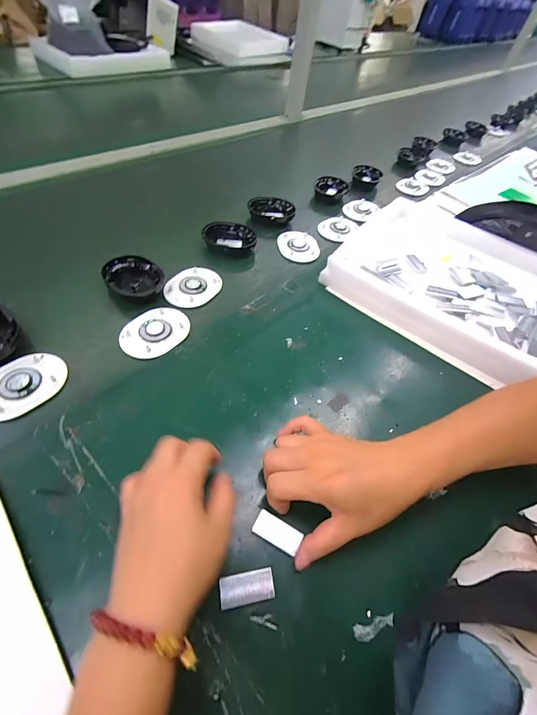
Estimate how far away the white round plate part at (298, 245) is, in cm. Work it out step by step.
Edge pixels: (277, 248), (319, 248)
Real size ≈ 7.5 cm
Size in pixels = 319 − 277 = 42 px
Focal length ≈ 320 px
Depth = focal length × real size ÷ size in pixels = 320 × 7.5 ÷ 42 = 57.1 cm
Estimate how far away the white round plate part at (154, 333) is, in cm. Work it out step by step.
Edge pixels: (123, 352), (186, 314)
Real size ≈ 9.5 cm
Size in pixels = √((186 − 123)² + (352 − 314)²) = 74 px
Depth = focal length × real size ÷ size in pixels = 320 × 9.5 ÷ 74 = 41.1 cm
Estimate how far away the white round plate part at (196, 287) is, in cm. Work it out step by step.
Edge pixels: (163, 287), (222, 287)
Real size ≈ 8.8 cm
Size in pixels = 222 − 163 = 59 px
Depth = focal length × real size ÷ size in pixels = 320 × 8.8 ÷ 59 = 47.7 cm
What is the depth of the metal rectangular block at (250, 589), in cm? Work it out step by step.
Edge pixels: (219, 595), (273, 582)
Real size ≈ 4.4 cm
Size in pixels = √((273 − 219)² + (595 − 582)²) = 56 px
Depth = focal length × real size ÷ size in pixels = 320 × 4.4 ÷ 56 = 25.1 cm
